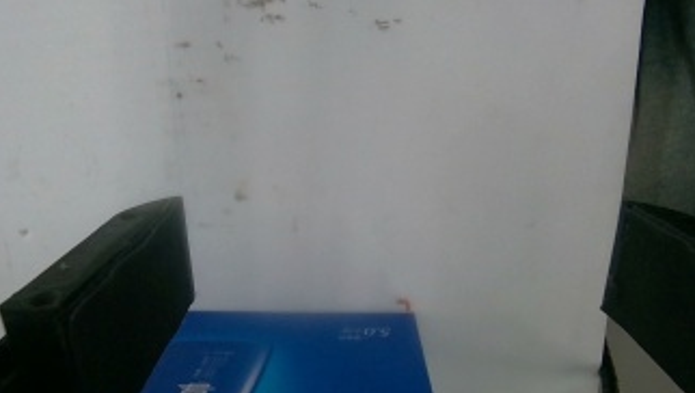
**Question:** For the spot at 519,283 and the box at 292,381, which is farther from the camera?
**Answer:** The spot at 519,283 is more distant.

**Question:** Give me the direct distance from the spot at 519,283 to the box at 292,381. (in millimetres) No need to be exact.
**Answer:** The distance is about 172mm.

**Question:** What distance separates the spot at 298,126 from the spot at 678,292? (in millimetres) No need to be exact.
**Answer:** I get 253mm.

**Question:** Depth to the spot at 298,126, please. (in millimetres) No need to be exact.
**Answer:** It's roughly 306mm from the lens.

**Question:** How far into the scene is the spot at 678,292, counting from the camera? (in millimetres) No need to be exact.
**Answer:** 76mm, roughly.

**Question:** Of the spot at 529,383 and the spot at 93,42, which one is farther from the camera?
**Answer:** The spot at 529,383 is further.

